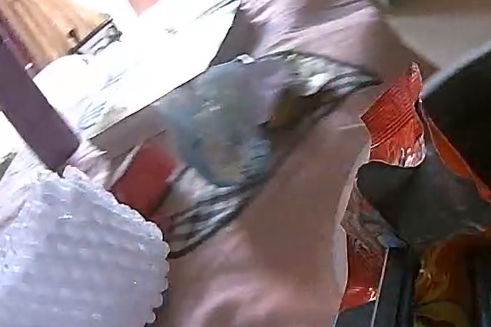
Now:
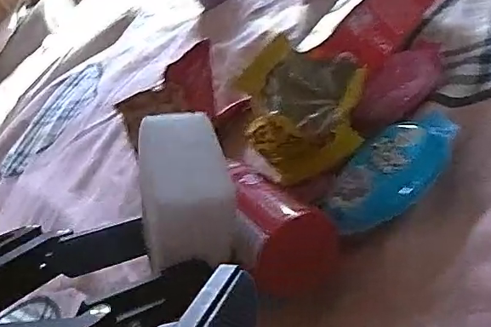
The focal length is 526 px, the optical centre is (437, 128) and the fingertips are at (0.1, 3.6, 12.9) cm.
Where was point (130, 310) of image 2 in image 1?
out of view
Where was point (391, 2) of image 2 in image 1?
[135, 182]
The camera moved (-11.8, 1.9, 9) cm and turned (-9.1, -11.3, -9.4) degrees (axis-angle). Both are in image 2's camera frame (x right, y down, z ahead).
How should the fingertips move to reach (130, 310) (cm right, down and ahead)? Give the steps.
In image 1: out of view, so can't triangulate
Estimated depth ≈ 14.7 cm
Right of the camera ≈ -10.3 cm
Down from the camera ≈ 6.1 cm
From the fingertips = (right, down, depth) - fingertips = (-10.3, 6.1, 14.7) - (0.1, 3.6, 12.9) = (-10.4, 2.5, 1.8) cm
Between the fingers? no
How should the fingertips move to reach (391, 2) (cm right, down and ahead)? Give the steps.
In image 1: (135, 182)
Lens distortion: too large to triangulate
Estimated depth ≈ 26.3 cm
Right of the camera = (x - centre x) * depth / focal length = (391 - 437) * 26.3 / 526 = -2.3 cm
Down from the camera = (y - centre y) * depth / focal length = (2 - 128) * 26.3 / 526 = -6.3 cm
From the fingertips = (right, down, depth) - fingertips = (-2.3, -6.3, 26.3) - (0.1, 3.6, 12.9) = (-2.4, -9.9, 13.4) cm
Between the fingers? no
